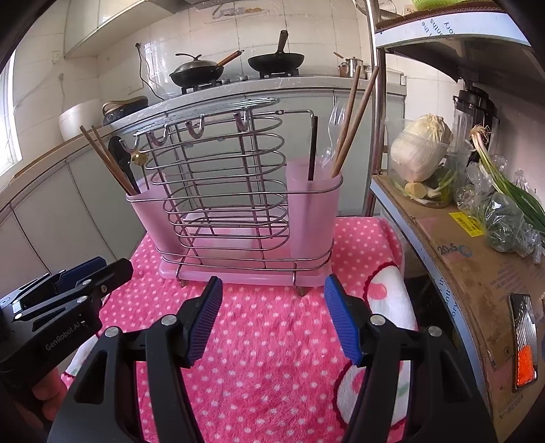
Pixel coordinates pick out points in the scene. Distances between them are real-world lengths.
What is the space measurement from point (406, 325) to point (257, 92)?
0.933 metres

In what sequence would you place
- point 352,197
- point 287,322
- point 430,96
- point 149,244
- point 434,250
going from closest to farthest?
point 287,322 → point 434,250 → point 149,244 → point 430,96 → point 352,197

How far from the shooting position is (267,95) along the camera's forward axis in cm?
78.6

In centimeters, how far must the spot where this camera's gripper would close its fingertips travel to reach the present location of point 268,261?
15.0

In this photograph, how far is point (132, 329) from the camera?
237 mm

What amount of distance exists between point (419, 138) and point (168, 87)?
5.164 ft

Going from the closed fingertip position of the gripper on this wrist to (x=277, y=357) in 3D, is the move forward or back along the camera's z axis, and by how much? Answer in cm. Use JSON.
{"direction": "forward", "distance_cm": 8.0}

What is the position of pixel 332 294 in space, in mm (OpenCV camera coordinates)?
(31, 38, 105)

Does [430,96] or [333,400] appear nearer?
[333,400]

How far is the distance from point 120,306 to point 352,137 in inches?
16.26

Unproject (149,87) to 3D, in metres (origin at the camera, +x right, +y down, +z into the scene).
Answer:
(-0.933, -1.025, 1.115)

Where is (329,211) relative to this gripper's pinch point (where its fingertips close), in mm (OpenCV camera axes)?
(57, -50, 82)

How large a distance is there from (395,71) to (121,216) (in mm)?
1625

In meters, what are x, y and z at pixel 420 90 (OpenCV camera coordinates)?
(0.647, -0.591, 0.609)

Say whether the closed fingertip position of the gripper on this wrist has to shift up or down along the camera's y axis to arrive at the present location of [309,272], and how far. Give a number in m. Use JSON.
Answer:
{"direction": "down", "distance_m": 0.024}

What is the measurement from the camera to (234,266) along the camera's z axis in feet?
0.930

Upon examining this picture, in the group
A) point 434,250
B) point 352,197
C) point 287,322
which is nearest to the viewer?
point 287,322

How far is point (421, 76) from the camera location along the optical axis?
56.0cm

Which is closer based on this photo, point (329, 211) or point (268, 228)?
point (329, 211)

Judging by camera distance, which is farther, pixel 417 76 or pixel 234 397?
pixel 417 76

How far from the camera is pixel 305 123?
33.94 inches

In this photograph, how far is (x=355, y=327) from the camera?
72 mm

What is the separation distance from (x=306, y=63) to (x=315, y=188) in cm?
140.0

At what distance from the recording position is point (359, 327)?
71 millimetres

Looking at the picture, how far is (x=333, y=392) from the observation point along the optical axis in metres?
0.166

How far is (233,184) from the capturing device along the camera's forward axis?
1035 millimetres

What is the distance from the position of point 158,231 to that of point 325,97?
86.5 cm
